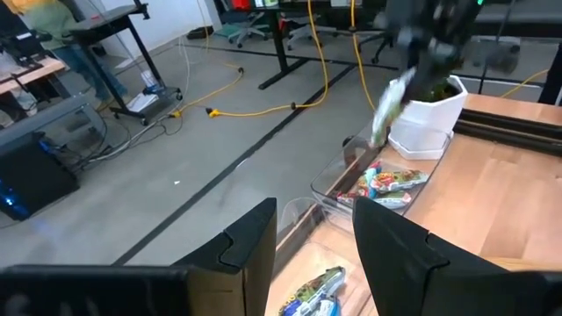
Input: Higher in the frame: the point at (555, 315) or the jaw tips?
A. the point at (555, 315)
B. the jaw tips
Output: B
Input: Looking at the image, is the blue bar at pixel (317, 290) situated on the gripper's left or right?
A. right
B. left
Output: A
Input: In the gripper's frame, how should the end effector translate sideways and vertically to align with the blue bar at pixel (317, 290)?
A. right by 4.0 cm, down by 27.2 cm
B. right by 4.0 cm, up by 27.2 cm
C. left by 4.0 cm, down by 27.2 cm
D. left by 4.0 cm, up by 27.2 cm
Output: A
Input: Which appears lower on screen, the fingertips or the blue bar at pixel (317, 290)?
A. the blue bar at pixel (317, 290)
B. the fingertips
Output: A
